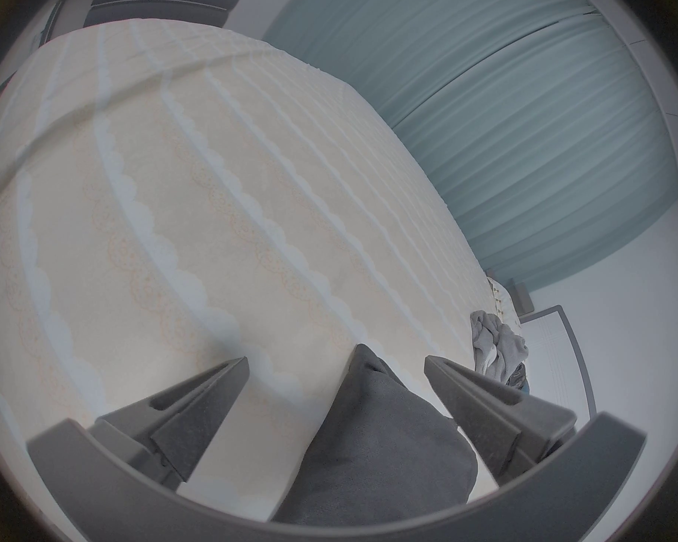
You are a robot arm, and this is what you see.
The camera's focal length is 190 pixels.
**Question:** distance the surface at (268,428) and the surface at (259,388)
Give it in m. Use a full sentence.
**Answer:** The distance of the surface at (268,428) from the surface at (259,388) is about 0.026 meters.

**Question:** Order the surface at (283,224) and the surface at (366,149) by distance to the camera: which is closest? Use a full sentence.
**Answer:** The nearer to the camera, of the surface at (283,224) and the surface at (366,149), is the surface at (283,224).

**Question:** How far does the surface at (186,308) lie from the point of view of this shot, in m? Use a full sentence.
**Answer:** The estimated depth of the surface at (186,308) from the camera is 0.091 meters.

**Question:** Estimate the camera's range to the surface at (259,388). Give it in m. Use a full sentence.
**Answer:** From the look of it, the surface at (259,388) is 0.100 meters from the camera.

